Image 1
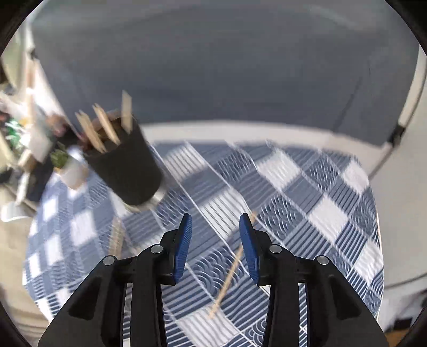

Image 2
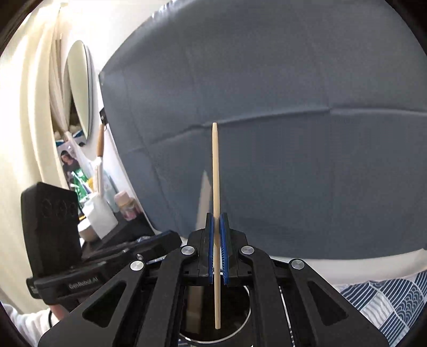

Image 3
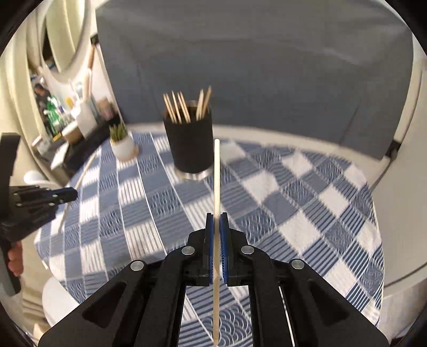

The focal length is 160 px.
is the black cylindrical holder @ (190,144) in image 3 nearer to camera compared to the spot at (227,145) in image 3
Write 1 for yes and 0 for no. 1
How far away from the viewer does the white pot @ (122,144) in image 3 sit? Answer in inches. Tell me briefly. Looks like 17.1 inches.
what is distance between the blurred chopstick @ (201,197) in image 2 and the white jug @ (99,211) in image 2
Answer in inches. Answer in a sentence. It comes to 16.0 inches.
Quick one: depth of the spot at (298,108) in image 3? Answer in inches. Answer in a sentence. The depth is 16.8 inches.
